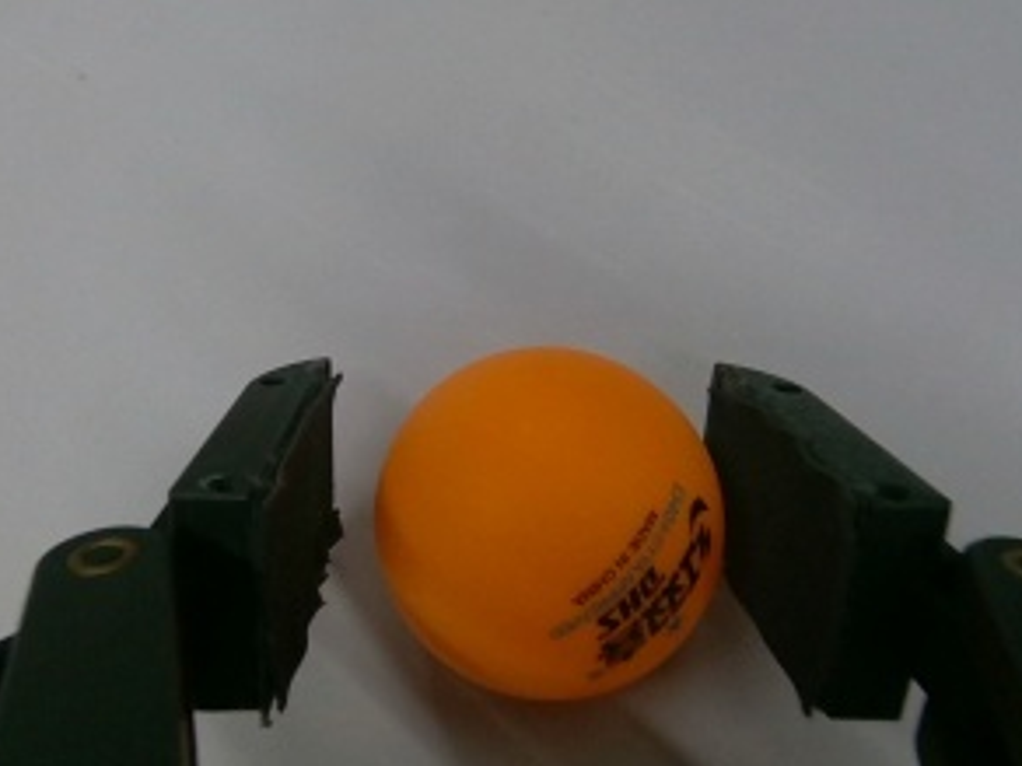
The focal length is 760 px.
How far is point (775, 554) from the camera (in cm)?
7.6
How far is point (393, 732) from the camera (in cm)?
9.6
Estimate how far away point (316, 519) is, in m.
0.08
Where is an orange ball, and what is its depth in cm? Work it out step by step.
Location: (544, 522)
Edges: (549, 348), (549, 701)
Span in pixels = 701 − 348 = 353 px
Actual span ≈ 3.8 cm
Distance = focal length × actual span ÷ span in pixels = 760 × 3.8 ÷ 353 = 8.2 cm
